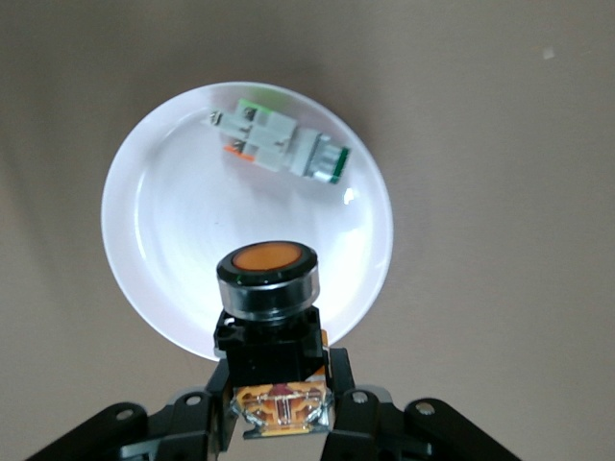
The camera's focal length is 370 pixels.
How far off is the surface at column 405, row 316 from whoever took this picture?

26.4 centimeters

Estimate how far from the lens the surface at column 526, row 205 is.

24.0 centimeters

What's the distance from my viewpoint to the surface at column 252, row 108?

19.9 centimeters

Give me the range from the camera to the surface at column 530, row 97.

22.4 centimeters

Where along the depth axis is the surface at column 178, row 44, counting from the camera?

22.7 centimeters

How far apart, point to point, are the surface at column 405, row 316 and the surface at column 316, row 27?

19.8 centimeters

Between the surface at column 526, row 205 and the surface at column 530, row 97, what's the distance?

6.7 centimeters

